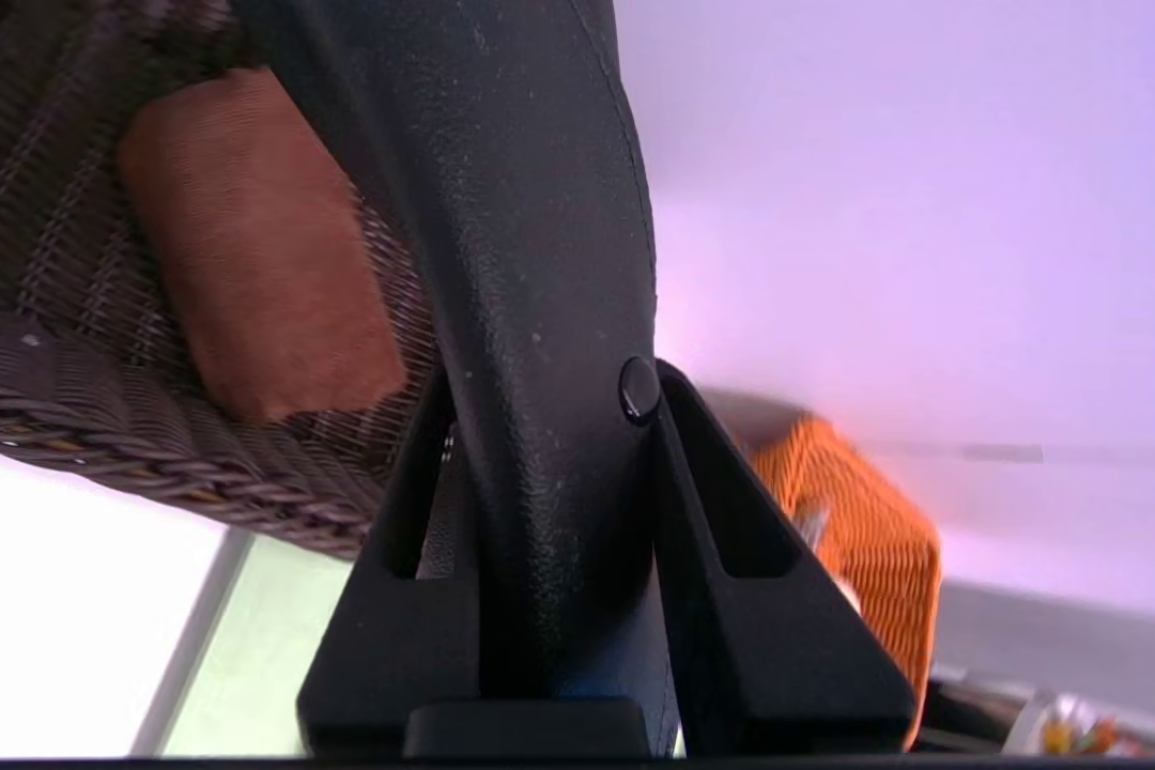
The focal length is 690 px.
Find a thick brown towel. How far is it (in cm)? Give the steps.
Position in the image: (235, 183)
Edges: (198, 84), (325, 409)
Size in the image = sqrt((325 - 198)^2 + (409 - 84)^2) = 349 px
Actual size ≈ 12.7 cm
Depth = focal length * actual size / size in the image = 690 * 12.7 / 349 = 25.1 cm
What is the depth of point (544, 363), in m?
0.088
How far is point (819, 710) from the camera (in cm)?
6.6
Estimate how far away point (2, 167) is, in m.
0.253
